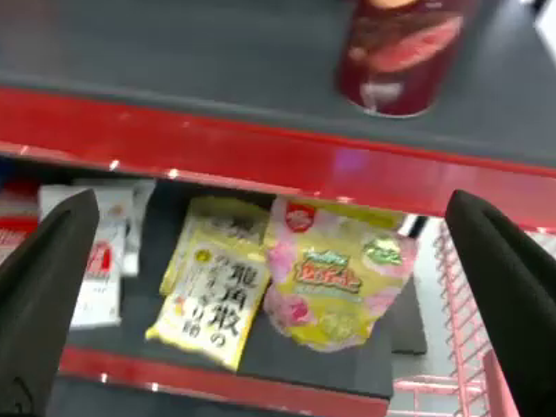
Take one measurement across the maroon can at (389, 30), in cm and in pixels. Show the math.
Physical size ≈ 5.7 cm
Edge pixels: (352, 19), (455, 50)
Size in pixels = √((455 - 352)² + (50 - 19)²) = 108 px
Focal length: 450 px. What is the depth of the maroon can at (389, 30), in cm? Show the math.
Depth = focal length · physical size / size in pixels = 450 · 5.7 / 108 = 23.8 cm
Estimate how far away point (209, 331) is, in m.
0.601
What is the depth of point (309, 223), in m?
0.523
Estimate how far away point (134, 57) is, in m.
0.302
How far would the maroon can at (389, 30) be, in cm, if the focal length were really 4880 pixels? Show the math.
Depth = focal length · physical size / size in pixels = 4880 · 5.7 / 108 = 257.6 cm
